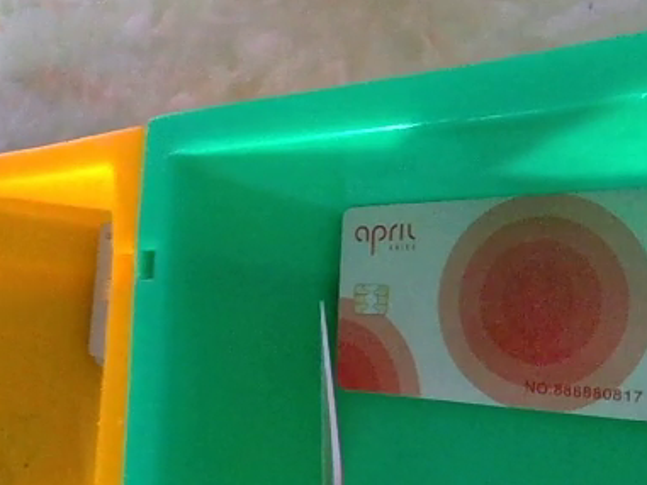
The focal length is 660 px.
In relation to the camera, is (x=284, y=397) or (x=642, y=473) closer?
(x=642, y=473)

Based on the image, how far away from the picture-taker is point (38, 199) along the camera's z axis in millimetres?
212

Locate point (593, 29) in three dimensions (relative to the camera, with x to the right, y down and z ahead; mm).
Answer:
(72, -57, 180)

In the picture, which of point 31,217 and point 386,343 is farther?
point 31,217

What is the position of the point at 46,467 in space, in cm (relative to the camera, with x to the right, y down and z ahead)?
(-10.8, 8.8, 25.1)

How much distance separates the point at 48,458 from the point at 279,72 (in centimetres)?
17.2

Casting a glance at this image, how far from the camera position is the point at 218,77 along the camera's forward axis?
10.23 inches

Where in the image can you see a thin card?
[326, 406]

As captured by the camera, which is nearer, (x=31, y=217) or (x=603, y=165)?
(x=603, y=165)

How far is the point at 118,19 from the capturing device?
30.0cm

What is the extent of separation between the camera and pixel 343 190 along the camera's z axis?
18.0 centimetres

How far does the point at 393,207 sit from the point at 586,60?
0.301 feet

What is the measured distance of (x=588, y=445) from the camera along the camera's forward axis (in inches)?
6.36

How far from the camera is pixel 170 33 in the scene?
279 mm

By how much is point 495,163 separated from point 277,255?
0.214 feet

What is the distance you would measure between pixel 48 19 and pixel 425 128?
0.916 feet

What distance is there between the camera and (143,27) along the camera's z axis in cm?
28.9

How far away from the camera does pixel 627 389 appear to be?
5.90 inches
